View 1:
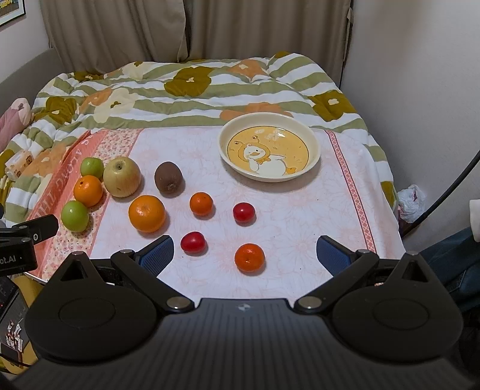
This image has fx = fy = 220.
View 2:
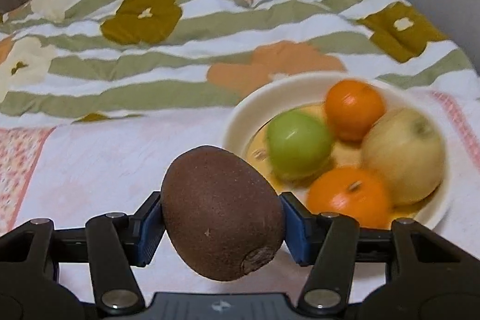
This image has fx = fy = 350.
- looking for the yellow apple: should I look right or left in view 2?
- Right
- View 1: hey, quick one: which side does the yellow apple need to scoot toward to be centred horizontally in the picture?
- Right
